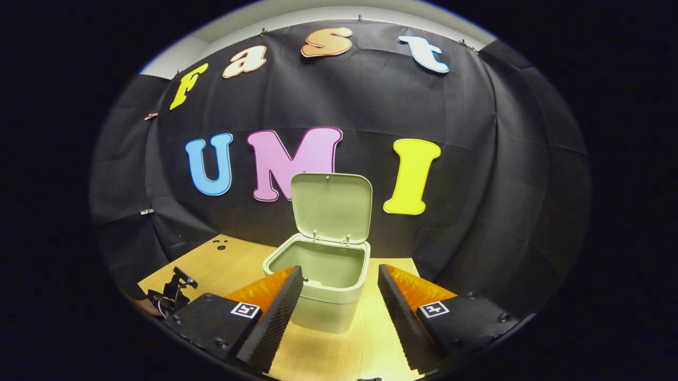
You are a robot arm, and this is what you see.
[request] Compare the depth of the spot at (x=416, y=130) and the spot at (x=311, y=305); which is closer to the camera?
[reply] the spot at (x=311, y=305)
[request] What's the distance from my viewpoint to the spot at (x=462, y=174)?
[reply] ~0.489 m
[request] What's the camera depth reading for the spot at (x=240, y=129)?
[reply] ~0.541 m
[request] the depth at the spot at (x=472, y=261)?
[reply] ~0.490 m
